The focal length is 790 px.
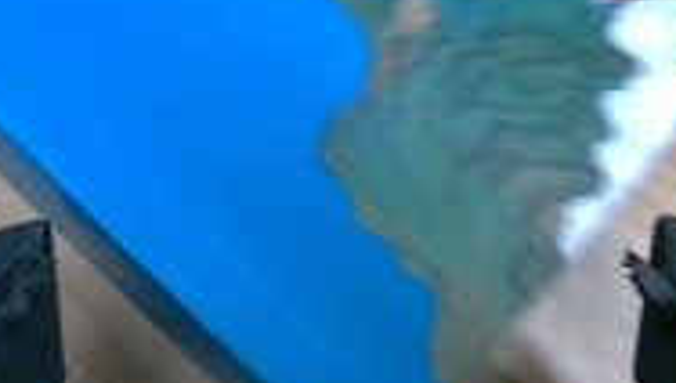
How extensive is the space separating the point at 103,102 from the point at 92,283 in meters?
0.031

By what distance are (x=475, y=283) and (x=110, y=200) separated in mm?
40

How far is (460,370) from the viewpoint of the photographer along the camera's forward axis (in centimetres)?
8.0

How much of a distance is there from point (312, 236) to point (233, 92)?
2.0 cm

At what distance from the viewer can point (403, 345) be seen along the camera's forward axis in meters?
0.081

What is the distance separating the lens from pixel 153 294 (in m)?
0.084

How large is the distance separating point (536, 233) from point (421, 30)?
1.11 inches

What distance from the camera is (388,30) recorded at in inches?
3.76

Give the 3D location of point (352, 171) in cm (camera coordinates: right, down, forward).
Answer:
(0.1, -0.2, 8.8)

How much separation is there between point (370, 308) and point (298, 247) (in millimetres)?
10

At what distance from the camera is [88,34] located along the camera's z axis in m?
0.092

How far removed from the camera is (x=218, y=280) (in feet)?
0.271

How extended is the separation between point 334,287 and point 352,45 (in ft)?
0.098

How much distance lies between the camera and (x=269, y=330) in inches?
3.19

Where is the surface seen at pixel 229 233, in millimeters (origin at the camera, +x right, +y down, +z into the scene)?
(-12, 5, 84)

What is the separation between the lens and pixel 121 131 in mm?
88

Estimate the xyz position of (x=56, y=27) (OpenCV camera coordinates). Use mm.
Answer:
(-34, -20, 92)

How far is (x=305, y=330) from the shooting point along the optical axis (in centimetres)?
8.1
